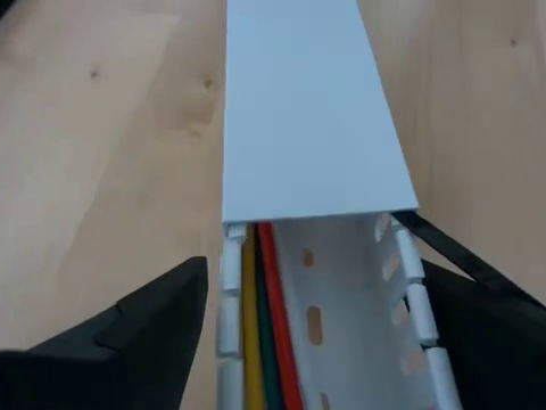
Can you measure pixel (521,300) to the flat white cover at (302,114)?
7.3 centimetres
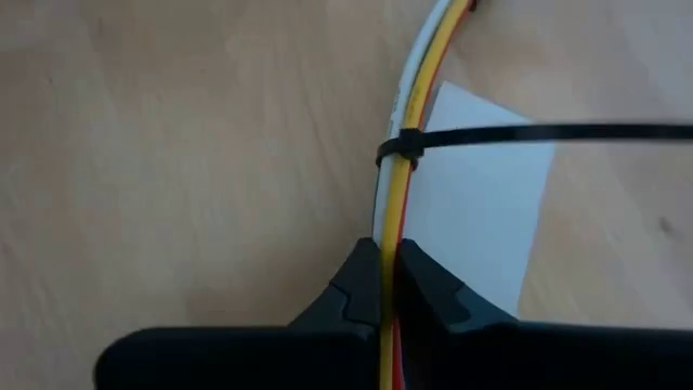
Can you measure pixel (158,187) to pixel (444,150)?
11.1 centimetres
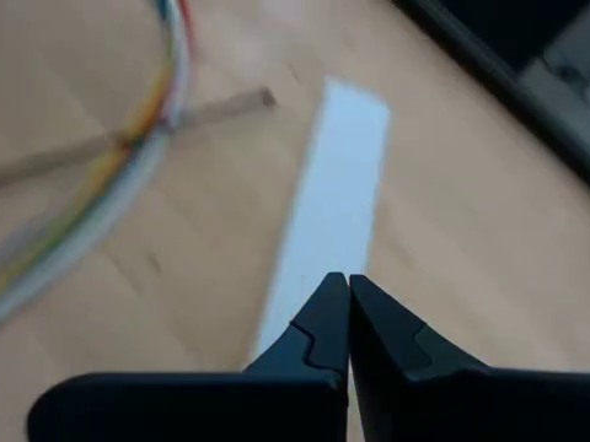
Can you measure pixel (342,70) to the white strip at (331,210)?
13.1 centimetres
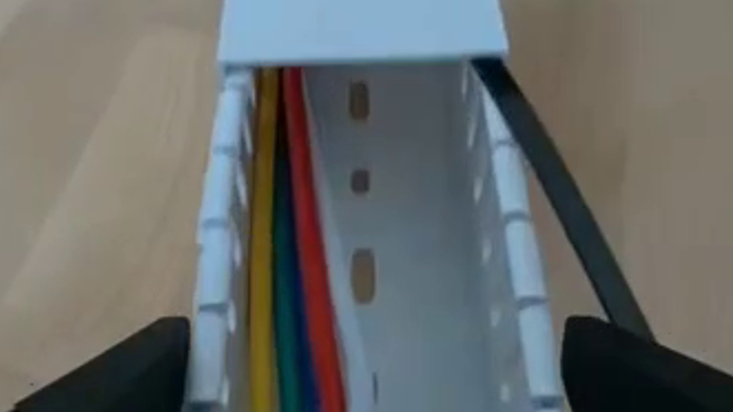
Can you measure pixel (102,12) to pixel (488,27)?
12.6 centimetres
